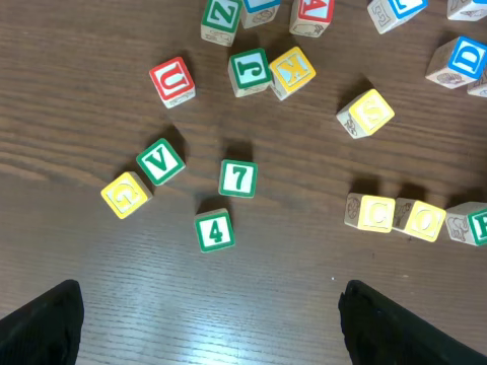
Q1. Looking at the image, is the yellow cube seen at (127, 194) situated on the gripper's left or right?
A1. Left.

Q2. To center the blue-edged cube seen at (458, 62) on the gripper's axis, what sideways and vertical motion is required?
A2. Right 8.4 inches and up 1.7 inches.

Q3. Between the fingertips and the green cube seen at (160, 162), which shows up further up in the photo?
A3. The green cube seen at (160, 162).

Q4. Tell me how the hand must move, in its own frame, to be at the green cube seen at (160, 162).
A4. Left 1.6 inches, down 1.4 inches and forward 7.4 inches.

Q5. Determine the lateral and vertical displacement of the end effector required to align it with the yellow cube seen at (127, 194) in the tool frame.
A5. Left 2.7 inches and down 2.3 inches.

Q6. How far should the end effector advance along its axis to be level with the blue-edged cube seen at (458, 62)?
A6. 9.0 inches.

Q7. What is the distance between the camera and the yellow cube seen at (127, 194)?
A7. 11.0 inches.

